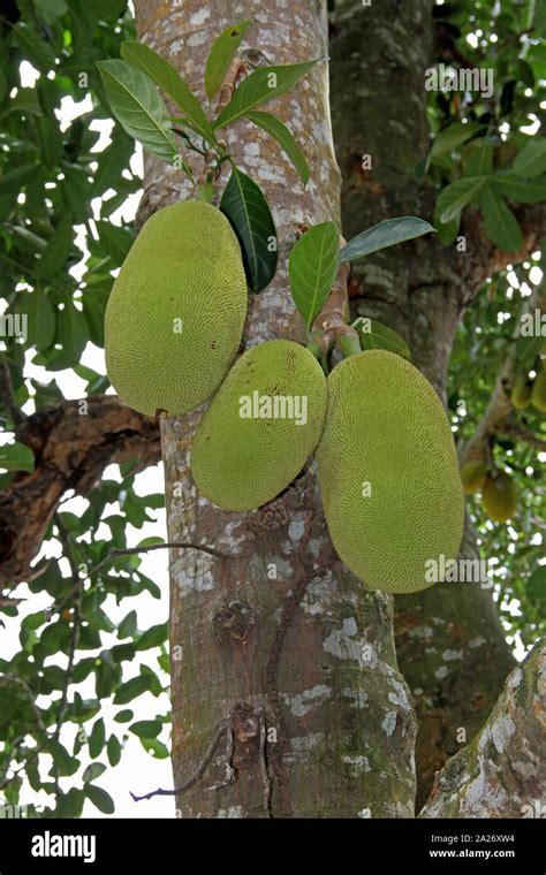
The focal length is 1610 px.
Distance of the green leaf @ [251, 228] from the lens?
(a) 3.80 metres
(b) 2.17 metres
b

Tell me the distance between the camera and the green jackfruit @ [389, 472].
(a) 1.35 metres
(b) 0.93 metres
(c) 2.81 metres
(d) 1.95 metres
d

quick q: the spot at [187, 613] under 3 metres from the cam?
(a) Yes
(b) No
a

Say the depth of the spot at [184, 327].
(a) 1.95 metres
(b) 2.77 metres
a

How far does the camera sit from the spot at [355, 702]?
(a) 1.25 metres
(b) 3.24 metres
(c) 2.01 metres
c

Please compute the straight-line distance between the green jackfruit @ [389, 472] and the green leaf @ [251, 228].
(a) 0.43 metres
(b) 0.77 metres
a

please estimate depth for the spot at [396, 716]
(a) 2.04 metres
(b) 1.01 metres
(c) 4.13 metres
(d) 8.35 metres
a

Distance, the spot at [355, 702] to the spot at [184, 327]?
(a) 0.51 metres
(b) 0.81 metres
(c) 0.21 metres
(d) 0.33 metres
a

